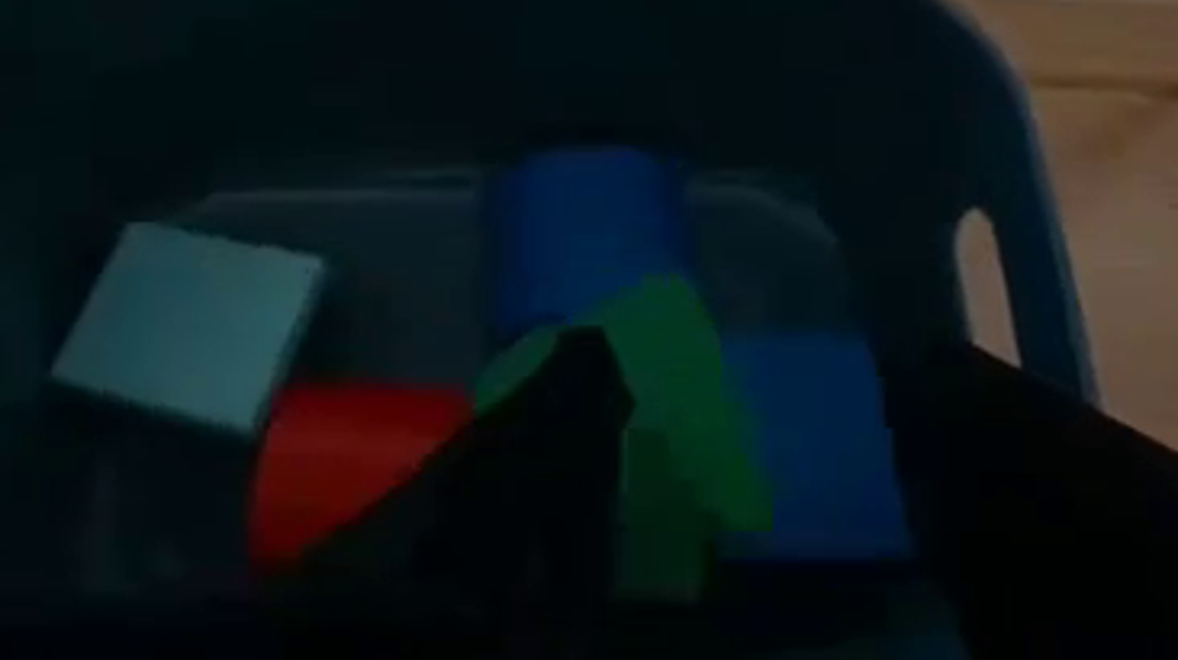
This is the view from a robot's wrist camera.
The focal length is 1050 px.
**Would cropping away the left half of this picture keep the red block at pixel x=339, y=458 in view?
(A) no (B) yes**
A

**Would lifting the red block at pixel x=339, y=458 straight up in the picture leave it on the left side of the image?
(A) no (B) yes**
B

